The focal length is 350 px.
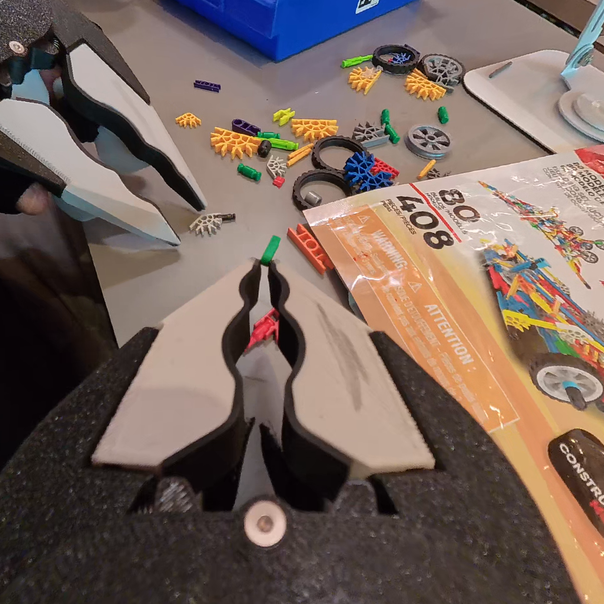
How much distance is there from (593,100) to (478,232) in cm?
23.4

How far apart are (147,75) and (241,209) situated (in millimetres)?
177

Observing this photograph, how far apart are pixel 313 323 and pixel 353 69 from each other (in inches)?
12.94

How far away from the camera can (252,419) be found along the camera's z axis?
168 millimetres

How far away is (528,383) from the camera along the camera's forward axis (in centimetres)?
18.8

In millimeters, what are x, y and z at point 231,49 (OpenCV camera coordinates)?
(-71, -247, 336)

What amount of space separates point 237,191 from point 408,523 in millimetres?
227

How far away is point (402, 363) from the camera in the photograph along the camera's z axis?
0.290ft

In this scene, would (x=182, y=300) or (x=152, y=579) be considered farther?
(x=182, y=300)

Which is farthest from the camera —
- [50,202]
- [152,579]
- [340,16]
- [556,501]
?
[340,16]

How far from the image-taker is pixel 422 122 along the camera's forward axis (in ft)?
1.042

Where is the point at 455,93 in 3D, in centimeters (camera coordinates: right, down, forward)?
(14.3, -19.9, 34.9)

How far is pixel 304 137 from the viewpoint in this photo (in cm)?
27.8

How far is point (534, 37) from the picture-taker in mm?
436

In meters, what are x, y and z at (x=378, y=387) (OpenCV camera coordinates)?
(0.017, 0.019, 0.081)

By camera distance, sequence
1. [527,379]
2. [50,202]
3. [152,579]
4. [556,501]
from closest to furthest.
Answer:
[152,579]
[556,501]
[527,379]
[50,202]

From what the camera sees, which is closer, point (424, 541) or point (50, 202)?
point (424, 541)

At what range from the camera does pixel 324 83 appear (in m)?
0.327

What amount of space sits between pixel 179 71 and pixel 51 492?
13.90 inches

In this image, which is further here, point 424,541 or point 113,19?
point 113,19

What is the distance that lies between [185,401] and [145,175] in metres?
0.215

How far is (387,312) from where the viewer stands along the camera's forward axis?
0.195m

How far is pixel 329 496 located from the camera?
0.248 ft
